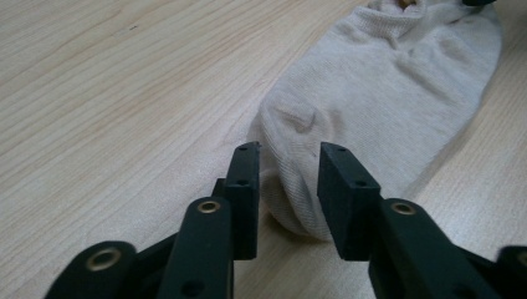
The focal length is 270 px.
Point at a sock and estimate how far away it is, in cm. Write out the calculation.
Position in the image: (379, 92)
Edge pixels: (316, 45), (431, 160)
Size in pixels = √((431 − 316)² + (160 − 45)²) = 163 px
Physical size ≈ 9.0 cm
Distance from the camera = focal length × physical size / size in pixels = 270 × 9.0 / 163 = 14.9 cm
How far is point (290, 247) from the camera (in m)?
0.12
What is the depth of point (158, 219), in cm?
12.2
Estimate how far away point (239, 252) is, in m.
0.08
